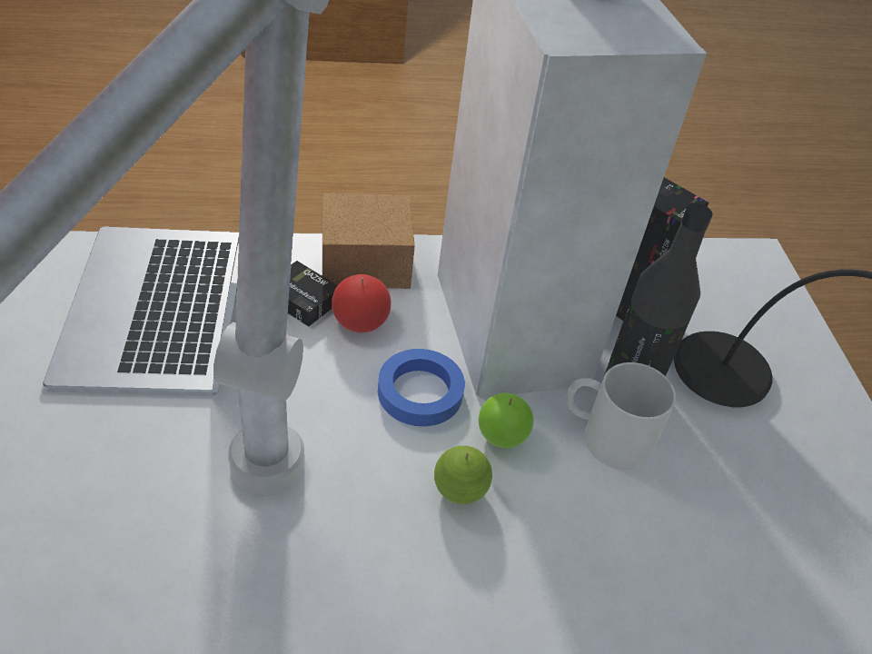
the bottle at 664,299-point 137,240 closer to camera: bottle at 664,299
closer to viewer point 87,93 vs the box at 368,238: box at 368,238
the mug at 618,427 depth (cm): 101.6
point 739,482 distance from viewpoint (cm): 106.8
